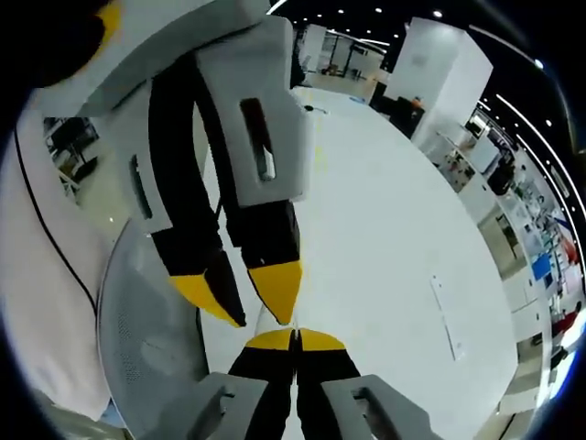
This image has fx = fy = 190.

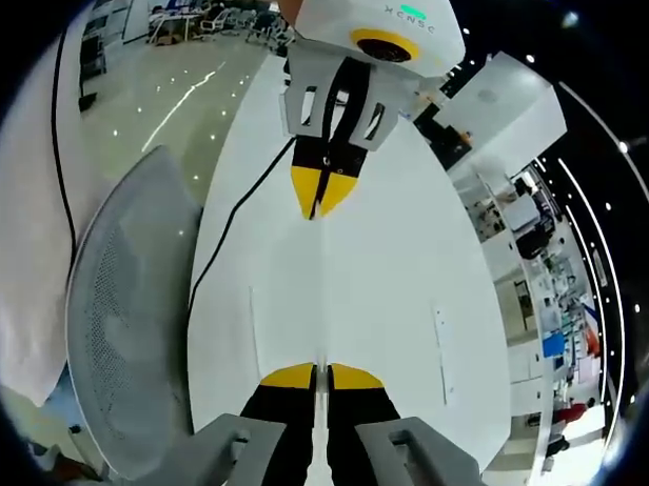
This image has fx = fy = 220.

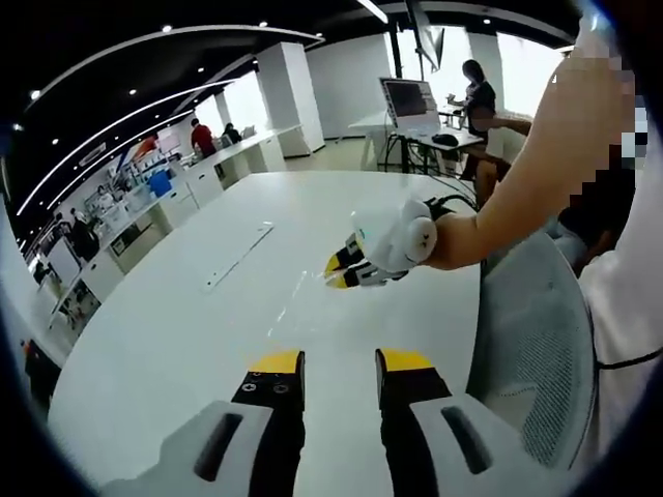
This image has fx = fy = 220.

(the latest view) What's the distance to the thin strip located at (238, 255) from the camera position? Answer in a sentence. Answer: Seen from the camera, the thin strip located at (238, 255) lies at a depth of 57.9 cm.
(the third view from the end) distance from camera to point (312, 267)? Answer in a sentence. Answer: From where the picture was taken, point (312, 267) is about 40.9 cm away.
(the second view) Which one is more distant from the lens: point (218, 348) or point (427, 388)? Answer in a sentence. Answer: Of point (218, 348) and point (427, 388), the more remote from the camera is point (427, 388).
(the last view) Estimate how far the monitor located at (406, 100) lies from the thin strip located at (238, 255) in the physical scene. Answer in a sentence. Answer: Measured in 3D, the distance from the thin strip located at (238, 255) to the monitor located at (406, 100) is 87.8 cm.
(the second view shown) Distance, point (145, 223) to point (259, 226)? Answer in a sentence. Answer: The estimated distance from point (259, 226) to point (145, 223) is 21.7 cm.
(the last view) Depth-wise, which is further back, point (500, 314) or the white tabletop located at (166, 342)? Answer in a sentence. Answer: Of the two, point (500, 314) and the white tabletop located at (166, 342), the farther is the white tabletop located at (166, 342).
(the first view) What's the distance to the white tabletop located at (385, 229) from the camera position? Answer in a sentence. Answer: Measured from the camera, the white tabletop located at (385, 229) is 50.9 cm away.
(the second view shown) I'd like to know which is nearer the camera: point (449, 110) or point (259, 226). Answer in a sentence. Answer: Of point (449, 110) and point (259, 226), the lower depth value goes to point (259, 226).
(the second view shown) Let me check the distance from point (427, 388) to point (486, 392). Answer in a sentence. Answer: The direct distance between point (427, 388) and point (486, 392) works out to 39.6 cm.
